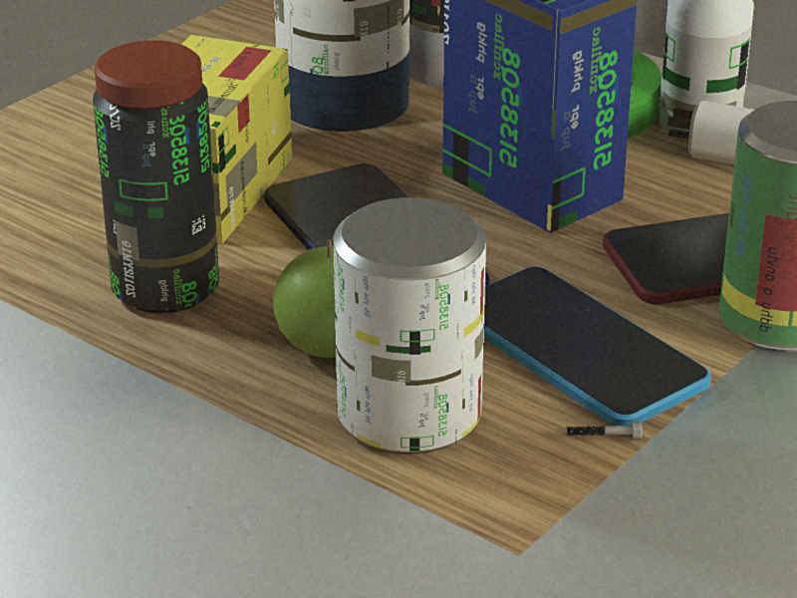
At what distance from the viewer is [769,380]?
3.320 ft

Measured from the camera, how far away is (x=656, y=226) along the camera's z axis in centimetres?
113.0

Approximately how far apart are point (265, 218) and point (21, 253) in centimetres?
14.6

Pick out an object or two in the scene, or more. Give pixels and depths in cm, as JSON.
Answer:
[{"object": "can", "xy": [409, 324], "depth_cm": 91.1}, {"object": "bolt", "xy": [608, 431], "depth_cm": 96.4}]

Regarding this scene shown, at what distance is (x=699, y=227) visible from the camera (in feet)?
3.71

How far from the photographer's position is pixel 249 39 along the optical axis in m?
1.37

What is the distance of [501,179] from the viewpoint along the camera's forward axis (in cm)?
115.7

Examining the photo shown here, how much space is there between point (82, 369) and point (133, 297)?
2.27 inches

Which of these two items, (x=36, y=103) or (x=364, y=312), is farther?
(x=36, y=103)

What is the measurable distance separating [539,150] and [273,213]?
0.17 metres

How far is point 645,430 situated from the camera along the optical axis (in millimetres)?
975

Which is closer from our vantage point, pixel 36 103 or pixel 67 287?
pixel 67 287

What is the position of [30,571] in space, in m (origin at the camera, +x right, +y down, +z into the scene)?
(-0.170, 0.126, 0.884)

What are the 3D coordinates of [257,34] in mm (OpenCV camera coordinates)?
(-102, -190, 1378)

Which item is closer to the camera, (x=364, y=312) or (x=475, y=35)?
(x=364, y=312)

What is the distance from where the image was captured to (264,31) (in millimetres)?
1383

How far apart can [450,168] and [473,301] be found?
0.28 metres

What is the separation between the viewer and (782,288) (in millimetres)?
1009
